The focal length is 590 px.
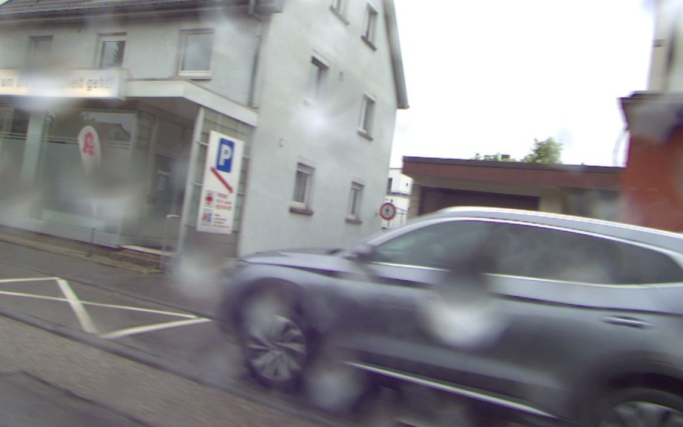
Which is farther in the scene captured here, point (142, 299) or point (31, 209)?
point (31, 209)

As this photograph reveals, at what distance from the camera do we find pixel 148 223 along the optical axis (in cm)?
1428

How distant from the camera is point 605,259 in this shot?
401 cm

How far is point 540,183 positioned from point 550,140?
6779 mm

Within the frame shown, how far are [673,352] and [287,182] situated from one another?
38.5 ft

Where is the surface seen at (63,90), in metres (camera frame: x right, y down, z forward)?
(-5.89, -2.50, 11.99)

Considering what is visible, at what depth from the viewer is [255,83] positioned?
13.4m

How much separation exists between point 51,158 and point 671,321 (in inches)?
498

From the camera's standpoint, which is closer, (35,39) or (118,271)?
(118,271)

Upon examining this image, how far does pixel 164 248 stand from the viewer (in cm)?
1097

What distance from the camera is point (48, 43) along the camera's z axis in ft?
61.9

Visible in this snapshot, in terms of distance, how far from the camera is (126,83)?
11.4 metres

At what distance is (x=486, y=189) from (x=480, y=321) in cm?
893

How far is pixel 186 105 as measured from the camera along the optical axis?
1180cm

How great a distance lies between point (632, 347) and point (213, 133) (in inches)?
375

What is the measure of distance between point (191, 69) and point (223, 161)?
17.4 ft

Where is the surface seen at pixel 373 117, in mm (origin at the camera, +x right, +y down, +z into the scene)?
(1008, -3067, 19640)

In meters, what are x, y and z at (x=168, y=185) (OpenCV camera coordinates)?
(-4.09, -0.65, 13.60)

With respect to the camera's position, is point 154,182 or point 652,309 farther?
point 154,182

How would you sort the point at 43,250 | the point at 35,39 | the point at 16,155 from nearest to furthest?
the point at 43,250 → the point at 16,155 → the point at 35,39

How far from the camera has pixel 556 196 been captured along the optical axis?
12127 millimetres

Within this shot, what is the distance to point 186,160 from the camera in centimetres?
1405

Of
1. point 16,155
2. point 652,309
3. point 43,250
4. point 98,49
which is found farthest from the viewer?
point 98,49
